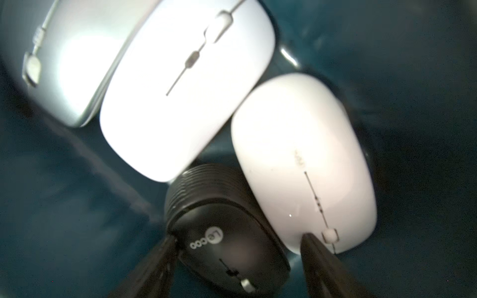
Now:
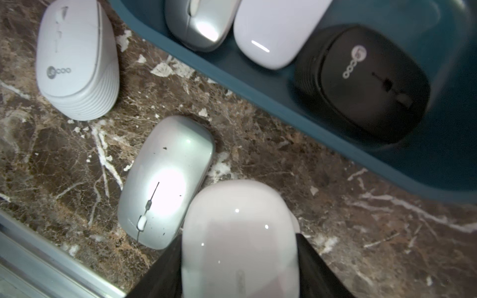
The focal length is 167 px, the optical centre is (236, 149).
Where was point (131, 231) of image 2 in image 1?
out of view
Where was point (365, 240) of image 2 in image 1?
out of view
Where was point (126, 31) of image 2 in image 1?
out of view
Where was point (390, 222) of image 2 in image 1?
out of view
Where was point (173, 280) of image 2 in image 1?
on the gripper
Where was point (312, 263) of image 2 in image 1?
on the gripper
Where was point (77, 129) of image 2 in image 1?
out of view
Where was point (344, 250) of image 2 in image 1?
out of view
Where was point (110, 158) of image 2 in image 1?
out of view
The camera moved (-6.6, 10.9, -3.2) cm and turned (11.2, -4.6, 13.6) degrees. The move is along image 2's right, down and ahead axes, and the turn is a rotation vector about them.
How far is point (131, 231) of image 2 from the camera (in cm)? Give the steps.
Match in image 1: out of view, so can't triangulate
Estimated depth ≈ 14.3 cm
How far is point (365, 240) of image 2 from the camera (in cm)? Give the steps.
Match in image 1: out of view, so can't triangulate
Estimated depth ≈ 14.6 cm
